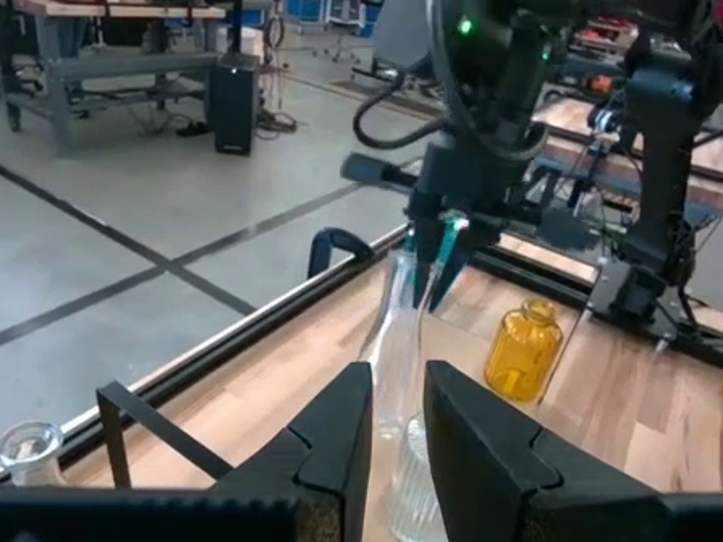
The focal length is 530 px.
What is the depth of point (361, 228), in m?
3.02
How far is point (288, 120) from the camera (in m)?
4.54
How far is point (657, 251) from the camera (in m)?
0.69
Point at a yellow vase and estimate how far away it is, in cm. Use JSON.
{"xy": [531, 337], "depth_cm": 51.1}
